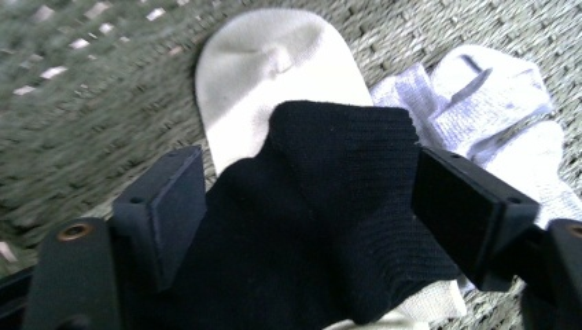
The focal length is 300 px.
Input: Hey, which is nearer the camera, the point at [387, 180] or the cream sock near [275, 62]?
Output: The point at [387, 180].
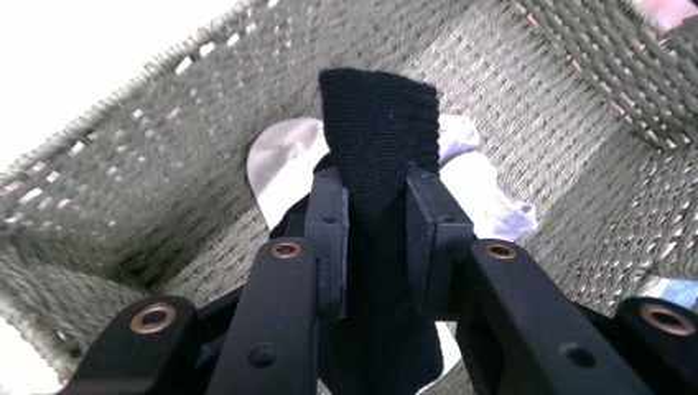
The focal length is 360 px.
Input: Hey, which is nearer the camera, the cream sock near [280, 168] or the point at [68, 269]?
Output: The point at [68, 269].
